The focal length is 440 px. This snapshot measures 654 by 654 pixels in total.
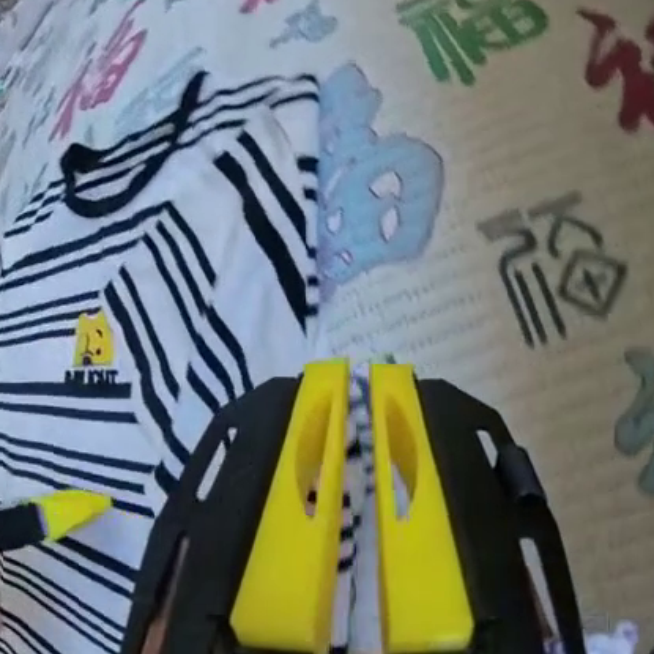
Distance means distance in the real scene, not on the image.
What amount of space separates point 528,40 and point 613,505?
270 mm

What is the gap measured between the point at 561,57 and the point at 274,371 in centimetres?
25.8

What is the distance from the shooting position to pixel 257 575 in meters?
0.064

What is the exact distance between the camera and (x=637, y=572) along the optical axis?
146mm

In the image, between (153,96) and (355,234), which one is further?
(153,96)

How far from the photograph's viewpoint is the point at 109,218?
0.384 m

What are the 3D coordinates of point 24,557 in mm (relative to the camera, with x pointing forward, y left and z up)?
(378, 335, -238)

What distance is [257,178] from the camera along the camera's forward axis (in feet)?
0.969

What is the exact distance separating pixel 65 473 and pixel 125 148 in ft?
1.016

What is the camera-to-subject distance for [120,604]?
289 millimetres

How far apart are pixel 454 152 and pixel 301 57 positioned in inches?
6.31

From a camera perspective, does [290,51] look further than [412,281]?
Yes

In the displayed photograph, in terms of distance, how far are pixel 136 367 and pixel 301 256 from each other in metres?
0.159

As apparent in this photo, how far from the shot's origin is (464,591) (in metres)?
0.059

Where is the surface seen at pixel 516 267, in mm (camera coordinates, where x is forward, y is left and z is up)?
(208, -93, 31)

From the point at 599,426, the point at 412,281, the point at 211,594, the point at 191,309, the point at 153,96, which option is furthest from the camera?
the point at 153,96

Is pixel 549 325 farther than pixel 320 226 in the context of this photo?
No

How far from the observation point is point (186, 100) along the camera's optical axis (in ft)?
1.197

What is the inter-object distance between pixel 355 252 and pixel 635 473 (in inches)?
7.25

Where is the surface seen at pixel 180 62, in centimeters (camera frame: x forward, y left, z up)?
(39.6, 14.9, 26.7)

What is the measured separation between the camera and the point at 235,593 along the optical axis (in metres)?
0.061

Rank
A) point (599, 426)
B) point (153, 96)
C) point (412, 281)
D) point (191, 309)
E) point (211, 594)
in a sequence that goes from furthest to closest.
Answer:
point (153, 96) → point (191, 309) → point (412, 281) → point (599, 426) → point (211, 594)

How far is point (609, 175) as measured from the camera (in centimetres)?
19.5
